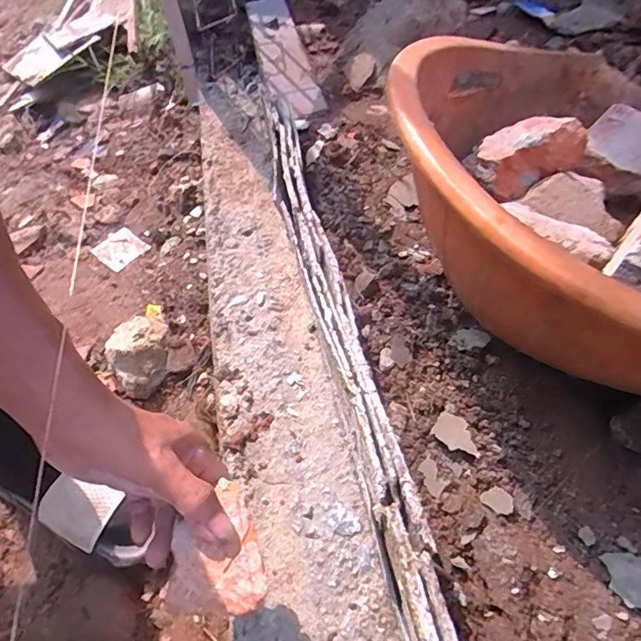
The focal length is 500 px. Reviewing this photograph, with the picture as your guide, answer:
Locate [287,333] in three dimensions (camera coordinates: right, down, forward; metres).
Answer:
(-0.038, 0.015, 0.559)

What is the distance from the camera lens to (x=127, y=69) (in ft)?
3.928

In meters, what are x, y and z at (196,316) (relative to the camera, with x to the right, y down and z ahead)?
(-0.182, -0.005, 0.725)

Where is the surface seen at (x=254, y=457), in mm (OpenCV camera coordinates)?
(-63, 129, 466)

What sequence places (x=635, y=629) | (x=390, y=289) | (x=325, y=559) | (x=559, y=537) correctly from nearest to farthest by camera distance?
(x=635, y=629) → (x=559, y=537) → (x=325, y=559) → (x=390, y=289)

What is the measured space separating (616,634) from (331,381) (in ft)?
0.977

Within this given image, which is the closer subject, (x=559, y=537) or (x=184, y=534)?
(x=184, y=534)

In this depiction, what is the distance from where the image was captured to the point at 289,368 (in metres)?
0.527

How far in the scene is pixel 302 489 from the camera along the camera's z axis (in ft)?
1.459

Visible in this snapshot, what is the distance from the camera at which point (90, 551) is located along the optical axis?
0.536 m

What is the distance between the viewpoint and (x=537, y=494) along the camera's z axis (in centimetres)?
34.9

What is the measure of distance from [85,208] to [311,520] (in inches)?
30.17

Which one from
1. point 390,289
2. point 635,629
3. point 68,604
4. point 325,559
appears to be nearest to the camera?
point 635,629

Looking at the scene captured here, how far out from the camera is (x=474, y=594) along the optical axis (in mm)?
298

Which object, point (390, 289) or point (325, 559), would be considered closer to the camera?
point (325, 559)

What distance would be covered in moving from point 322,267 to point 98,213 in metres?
0.679

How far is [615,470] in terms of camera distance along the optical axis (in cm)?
35.0

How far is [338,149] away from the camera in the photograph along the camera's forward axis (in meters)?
0.572

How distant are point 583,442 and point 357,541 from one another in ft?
0.631

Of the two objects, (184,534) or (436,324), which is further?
(436,324)

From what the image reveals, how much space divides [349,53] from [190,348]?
1.761 feet

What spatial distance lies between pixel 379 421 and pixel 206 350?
0.428 m

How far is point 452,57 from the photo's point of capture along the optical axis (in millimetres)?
466
